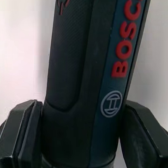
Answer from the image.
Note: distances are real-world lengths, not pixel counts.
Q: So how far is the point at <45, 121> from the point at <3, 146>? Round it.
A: approximately 2 centimeters
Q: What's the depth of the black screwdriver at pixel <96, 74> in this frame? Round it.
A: approximately 7 centimeters
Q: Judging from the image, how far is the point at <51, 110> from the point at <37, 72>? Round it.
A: approximately 5 centimeters
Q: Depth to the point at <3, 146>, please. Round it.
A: approximately 6 centimeters
